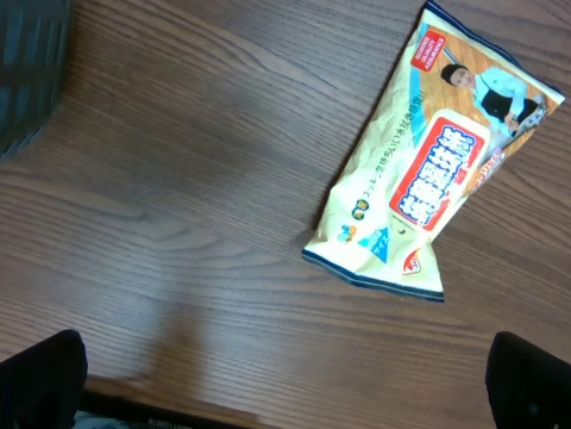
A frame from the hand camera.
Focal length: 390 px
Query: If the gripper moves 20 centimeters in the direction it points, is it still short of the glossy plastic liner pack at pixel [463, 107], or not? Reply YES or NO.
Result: YES
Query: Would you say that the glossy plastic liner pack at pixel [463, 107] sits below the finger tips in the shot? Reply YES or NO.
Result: NO
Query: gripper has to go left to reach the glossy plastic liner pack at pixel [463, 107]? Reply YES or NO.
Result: NO
